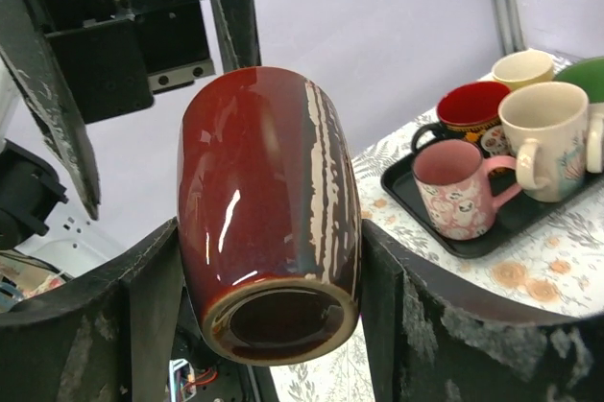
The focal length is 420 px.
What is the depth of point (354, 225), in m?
0.119
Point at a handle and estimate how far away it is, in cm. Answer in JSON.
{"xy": [597, 119], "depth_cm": 49.7}
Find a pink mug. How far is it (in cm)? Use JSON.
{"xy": [449, 167], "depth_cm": 53.5}
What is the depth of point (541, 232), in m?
0.533
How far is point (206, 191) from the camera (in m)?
0.119
